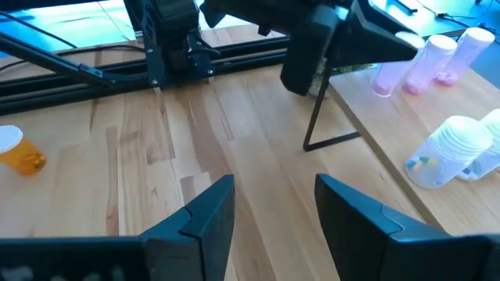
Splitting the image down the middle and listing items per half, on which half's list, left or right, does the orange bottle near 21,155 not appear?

Right

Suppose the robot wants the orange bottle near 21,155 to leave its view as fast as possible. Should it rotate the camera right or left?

Right

